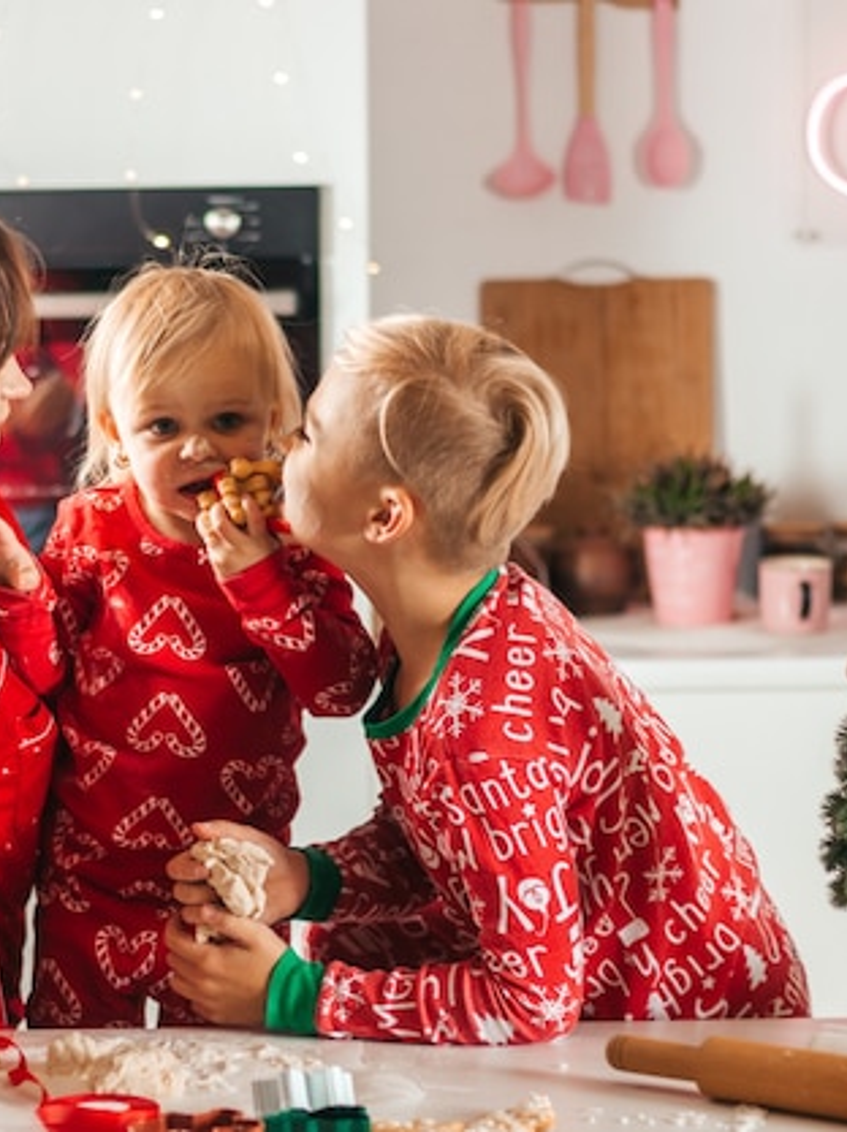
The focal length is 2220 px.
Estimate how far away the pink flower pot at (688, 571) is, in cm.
389.6
